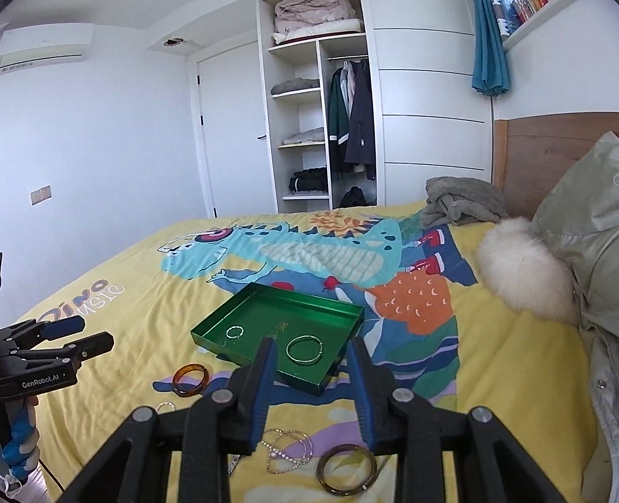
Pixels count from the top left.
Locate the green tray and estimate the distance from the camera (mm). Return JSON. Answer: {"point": [351, 328], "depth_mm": 486}
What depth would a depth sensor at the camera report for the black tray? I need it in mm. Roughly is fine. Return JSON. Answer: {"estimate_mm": null}
